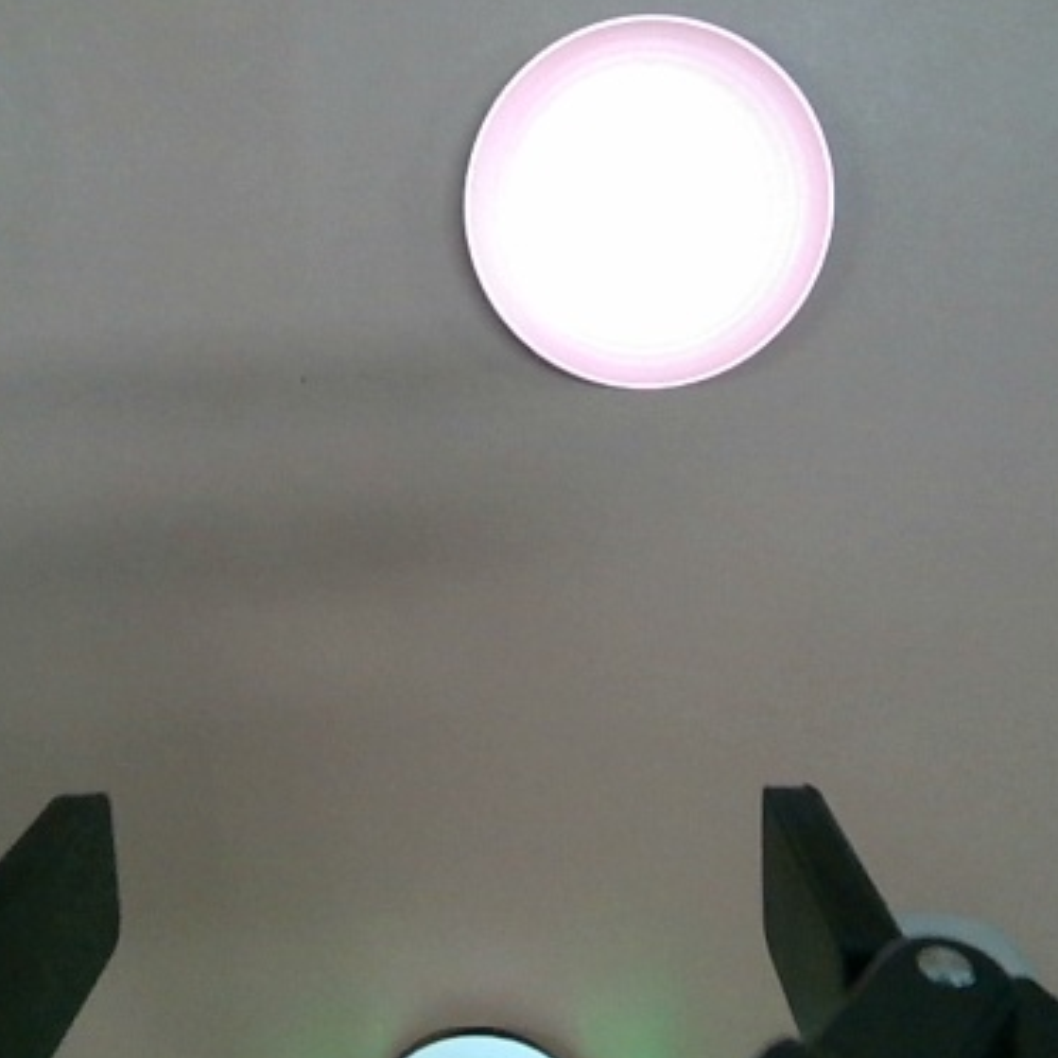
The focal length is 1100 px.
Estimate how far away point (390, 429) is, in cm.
63.1
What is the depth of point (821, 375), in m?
0.618
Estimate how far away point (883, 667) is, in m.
0.650
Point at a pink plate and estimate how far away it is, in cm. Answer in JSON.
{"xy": [653, 168], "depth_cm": 59.1}
